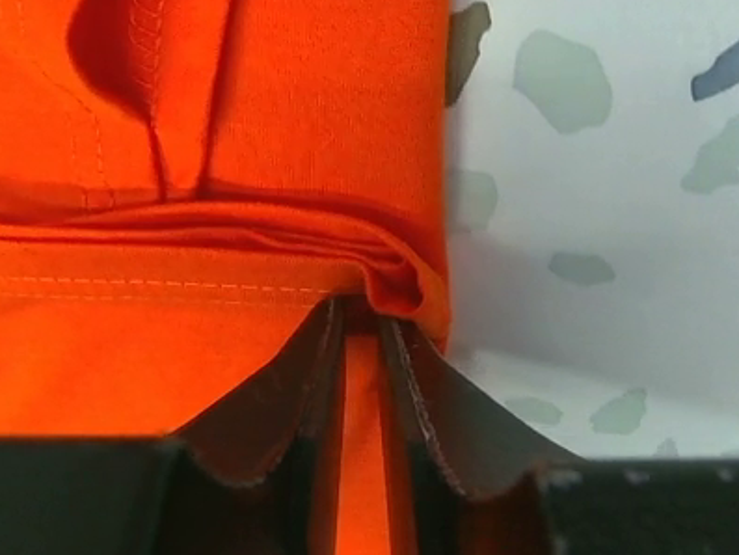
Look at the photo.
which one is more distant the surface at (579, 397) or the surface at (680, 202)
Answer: surface at (579, 397)
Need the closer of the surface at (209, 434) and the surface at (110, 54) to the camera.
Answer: surface at (209, 434)
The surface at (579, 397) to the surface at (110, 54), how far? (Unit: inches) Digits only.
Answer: 4.4
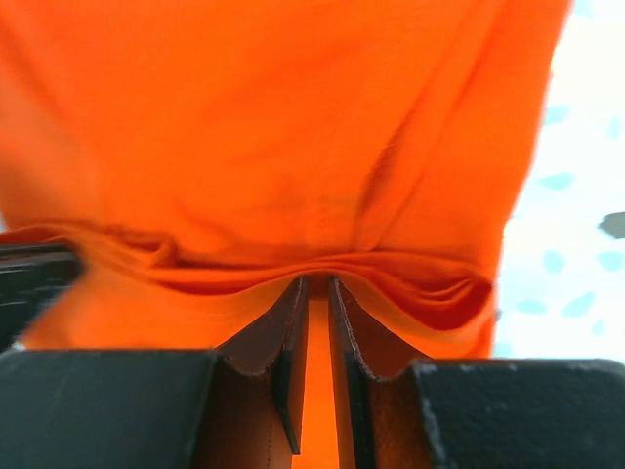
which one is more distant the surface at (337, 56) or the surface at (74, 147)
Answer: surface at (74, 147)
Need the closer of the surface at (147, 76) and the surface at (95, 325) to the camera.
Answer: surface at (147, 76)
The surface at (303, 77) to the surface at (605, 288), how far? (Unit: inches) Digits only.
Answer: 5.5
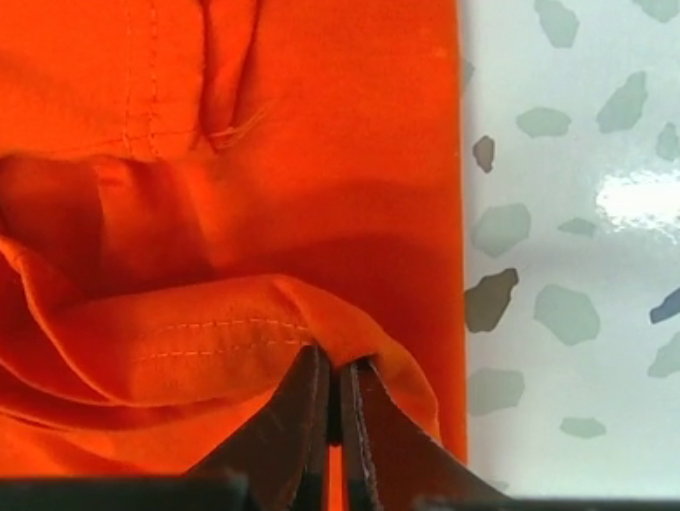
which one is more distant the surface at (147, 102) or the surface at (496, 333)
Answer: surface at (496, 333)
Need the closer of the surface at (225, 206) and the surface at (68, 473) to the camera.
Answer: surface at (225, 206)
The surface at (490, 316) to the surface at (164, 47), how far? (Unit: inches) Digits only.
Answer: 4.0
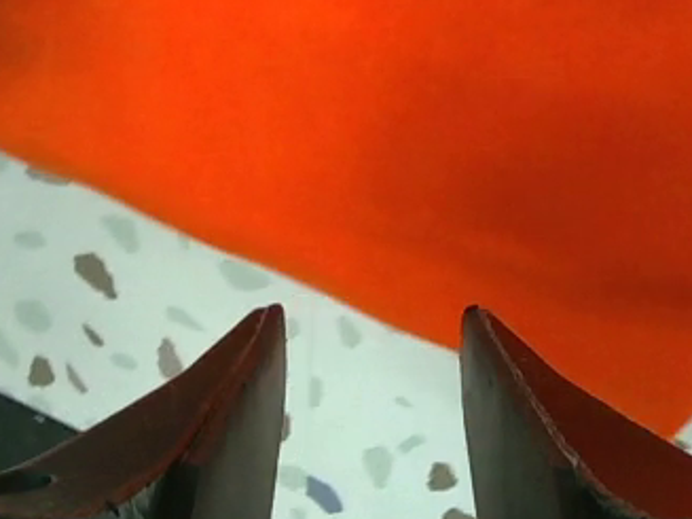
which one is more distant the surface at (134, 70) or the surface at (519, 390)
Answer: surface at (134, 70)
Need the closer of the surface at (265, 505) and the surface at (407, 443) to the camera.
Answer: surface at (265, 505)
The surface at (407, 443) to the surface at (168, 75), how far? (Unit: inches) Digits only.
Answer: 5.0
